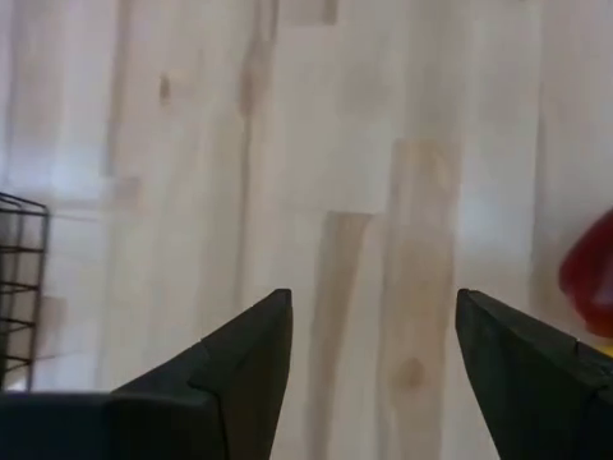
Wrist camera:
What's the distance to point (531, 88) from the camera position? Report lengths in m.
0.243m

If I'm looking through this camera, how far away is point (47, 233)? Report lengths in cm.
33.8cm

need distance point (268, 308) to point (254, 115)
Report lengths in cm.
22.6cm

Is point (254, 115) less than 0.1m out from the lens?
no

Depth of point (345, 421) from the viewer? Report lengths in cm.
26.2cm

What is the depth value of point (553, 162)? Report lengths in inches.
9.3in

